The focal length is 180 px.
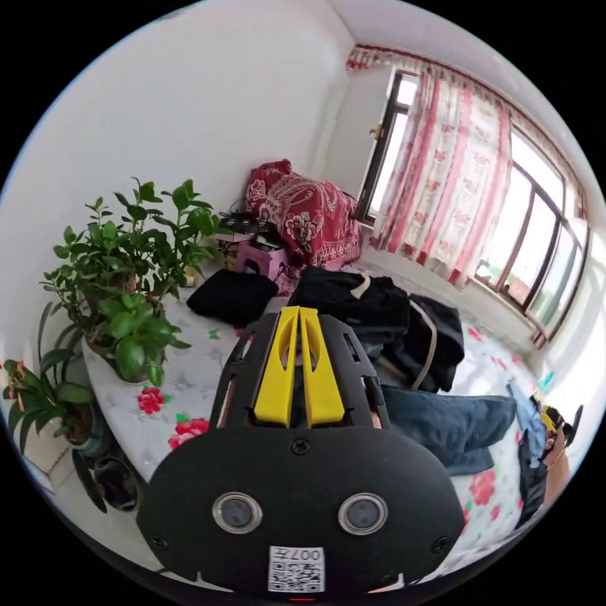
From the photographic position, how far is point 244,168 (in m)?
0.875

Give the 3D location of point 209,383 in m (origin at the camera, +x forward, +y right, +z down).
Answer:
(0.413, -0.254, 0.215)

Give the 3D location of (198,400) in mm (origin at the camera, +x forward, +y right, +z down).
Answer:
(363, -265, 244)

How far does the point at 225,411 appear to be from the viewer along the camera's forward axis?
2.32 inches

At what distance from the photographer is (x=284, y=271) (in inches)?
34.22

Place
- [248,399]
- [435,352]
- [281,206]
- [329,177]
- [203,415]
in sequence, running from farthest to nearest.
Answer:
[329,177] → [281,206] → [435,352] → [203,415] → [248,399]

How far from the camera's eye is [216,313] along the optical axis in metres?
0.601

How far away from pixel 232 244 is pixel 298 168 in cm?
105.2

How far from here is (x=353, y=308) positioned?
445 millimetres

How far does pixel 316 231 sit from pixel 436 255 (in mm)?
1225

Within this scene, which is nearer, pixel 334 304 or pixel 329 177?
pixel 334 304

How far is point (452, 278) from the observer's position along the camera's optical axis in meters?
1.266

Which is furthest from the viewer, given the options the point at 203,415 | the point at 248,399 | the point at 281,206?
the point at 281,206

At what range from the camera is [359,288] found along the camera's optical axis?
496mm

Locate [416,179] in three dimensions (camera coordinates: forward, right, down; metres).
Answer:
(1.121, 0.962, -1.060)

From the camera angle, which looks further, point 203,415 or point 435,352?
point 435,352

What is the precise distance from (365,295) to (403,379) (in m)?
0.365

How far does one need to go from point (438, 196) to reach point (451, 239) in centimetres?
39.3

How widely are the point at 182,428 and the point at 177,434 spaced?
2.0 centimetres

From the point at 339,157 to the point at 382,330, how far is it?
6.026ft

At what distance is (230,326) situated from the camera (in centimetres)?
60.3

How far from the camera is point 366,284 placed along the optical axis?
0.513 metres
